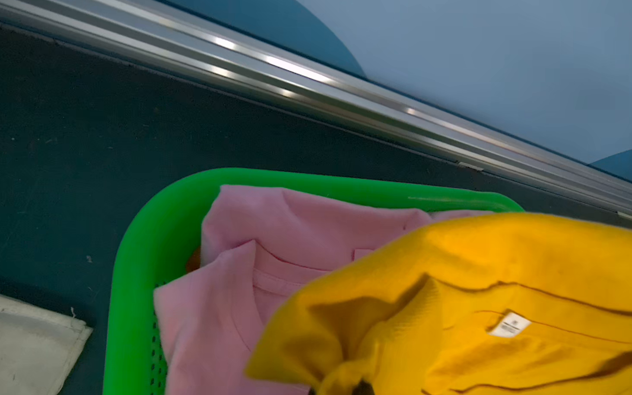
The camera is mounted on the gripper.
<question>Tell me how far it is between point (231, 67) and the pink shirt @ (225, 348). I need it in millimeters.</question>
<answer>Roughly 221mm.</answer>
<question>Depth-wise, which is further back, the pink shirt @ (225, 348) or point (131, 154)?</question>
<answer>Point (131, 154).</answer>
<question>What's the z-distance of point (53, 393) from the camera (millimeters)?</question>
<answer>Roughly 220mm.</answer>
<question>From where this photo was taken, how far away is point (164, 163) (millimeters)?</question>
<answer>Roughly 292mm.</answer>
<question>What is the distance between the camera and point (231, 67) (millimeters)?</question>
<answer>Roughly 280mm.</answer>
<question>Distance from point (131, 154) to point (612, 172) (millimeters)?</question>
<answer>Roughly 676mm.</answer>
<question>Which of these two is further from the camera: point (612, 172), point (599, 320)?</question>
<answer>Point (612, 172).</answer>
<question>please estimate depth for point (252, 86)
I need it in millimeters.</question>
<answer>Roughly 306mm.</answer>
